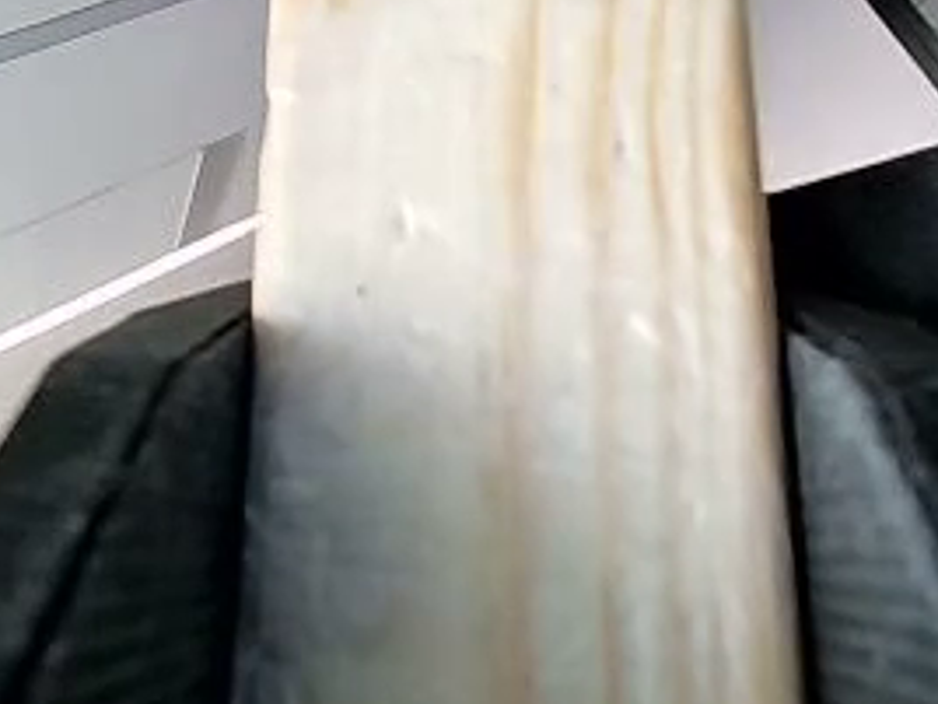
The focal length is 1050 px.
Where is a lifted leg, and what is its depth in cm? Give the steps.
Position in the image: (509, 117)
Opposite edges: (257, 252), (768, 252)
Size in the image = 768 − 257 = 511 px
Actual size ≈ 4.1 cm
Depth = focal length × actual size / size in the image = 1050 × 4.1 / 511 = 8.4 cm
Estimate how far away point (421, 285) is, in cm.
8.1
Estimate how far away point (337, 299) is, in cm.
8.2
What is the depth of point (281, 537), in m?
0.08
